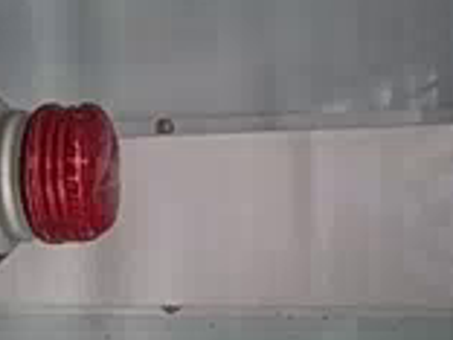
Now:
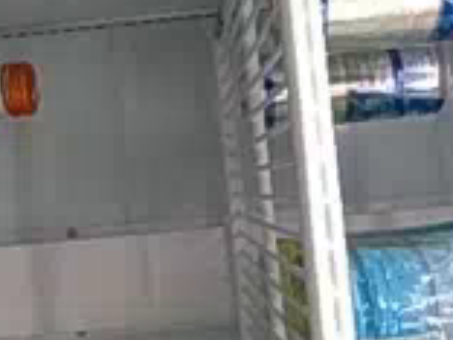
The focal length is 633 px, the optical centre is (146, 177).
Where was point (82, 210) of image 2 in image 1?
[185, 80]
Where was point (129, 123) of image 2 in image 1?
out of view
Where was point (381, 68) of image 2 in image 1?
out of view
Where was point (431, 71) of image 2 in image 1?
out of view
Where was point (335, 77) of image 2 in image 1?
out of view
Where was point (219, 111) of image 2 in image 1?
out of view
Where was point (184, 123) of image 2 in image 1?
out of view
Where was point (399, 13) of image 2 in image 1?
out of view
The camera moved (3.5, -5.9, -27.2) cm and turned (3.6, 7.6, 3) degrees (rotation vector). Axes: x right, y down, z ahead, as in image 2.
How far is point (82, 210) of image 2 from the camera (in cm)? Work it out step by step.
Match in image 1: (185, 80)
Lens distortion: small
With the camera's turn undone = (185, 80) rotated by (-3.6, -7.6, -3) degrees = (97, 121)
Parallax in y = 121 − 210 = -89 px
Pixels from centre = 121 − 177 = -56 px
Depth = (focal length × move down − pixels from centre × move ahead) / parallax = (633 × (-5.9) − (-56) × (-27.2)) / (-89) = (-3734.7 − 1523.2) / (-89) = -5257.9 / (-89) = 59.1 cm
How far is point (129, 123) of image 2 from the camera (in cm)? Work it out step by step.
Match in image 1: out of view, so can't triangulate
Depth by eye ≈ 58.6 cm
